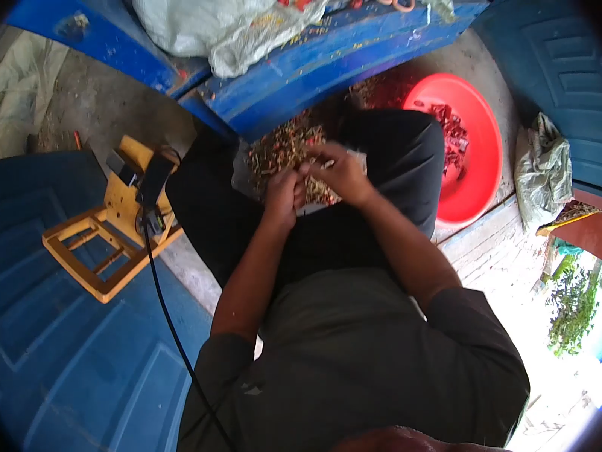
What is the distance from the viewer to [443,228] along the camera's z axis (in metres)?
1.052

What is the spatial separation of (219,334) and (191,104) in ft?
1.332

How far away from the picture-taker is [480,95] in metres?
0.657

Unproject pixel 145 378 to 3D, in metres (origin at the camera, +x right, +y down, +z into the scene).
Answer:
(-0.474, 0.470, 0.468)

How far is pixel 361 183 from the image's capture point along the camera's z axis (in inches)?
14.95

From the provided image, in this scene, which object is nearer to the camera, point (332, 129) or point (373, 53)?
point (373, 53)

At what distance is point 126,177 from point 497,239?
6.359 feet

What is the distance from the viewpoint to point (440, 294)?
0.315m

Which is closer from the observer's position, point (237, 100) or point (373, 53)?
point (237, 100)

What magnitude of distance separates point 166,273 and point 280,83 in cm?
92.6

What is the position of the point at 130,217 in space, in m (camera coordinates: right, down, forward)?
(-0.538, -0.027, 0.583)

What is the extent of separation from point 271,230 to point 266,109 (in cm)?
26.5

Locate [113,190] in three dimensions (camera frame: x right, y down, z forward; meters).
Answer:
(-0.591, -0.112, 0.547)

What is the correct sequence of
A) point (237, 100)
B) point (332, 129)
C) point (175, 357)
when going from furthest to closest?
point (332, 129)
point (175, 357)
point (237, 100)

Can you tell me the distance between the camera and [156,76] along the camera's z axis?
0.214 m

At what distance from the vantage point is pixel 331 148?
392 mm

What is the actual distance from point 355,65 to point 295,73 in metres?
0.203

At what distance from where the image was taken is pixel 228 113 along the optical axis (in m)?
0.377

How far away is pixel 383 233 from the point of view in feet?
1.256

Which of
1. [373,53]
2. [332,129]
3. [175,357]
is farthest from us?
[332,129]

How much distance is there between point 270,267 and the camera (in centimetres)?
40.8

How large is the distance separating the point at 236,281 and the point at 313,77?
0.443 m
